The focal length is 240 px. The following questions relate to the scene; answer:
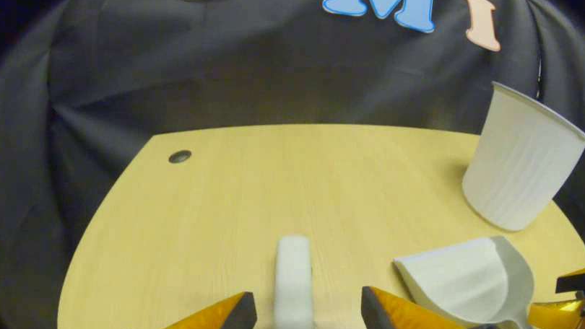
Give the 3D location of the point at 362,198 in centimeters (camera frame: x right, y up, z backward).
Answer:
(9.2, -5.0, -28.7)

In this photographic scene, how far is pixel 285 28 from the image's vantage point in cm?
33.6

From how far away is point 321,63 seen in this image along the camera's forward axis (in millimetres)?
383

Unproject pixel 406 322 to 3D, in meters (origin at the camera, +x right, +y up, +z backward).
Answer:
(0.051, -0.079, -0.069)

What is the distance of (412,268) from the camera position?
0.605 feet

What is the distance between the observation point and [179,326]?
0.069m

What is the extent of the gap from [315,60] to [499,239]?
441 millimetres

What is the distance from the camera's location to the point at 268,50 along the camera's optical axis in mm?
365

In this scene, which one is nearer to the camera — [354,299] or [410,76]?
[354,299]

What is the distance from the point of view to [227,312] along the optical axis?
9.0 centimetres

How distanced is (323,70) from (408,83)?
178 millimetres

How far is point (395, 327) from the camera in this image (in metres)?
0.067

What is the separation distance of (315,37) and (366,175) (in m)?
0.286

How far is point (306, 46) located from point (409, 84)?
0.732 feet

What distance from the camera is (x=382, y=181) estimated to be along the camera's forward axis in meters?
0.317

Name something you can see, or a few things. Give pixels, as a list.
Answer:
- dustpan [464, 278]
- white garbage bin [522, 159]
- tabletop [248, 210]
- small broom [293, 304]

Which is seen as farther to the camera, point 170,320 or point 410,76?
point 410,76

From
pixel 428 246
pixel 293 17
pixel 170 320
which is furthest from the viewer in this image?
pixel 293 17
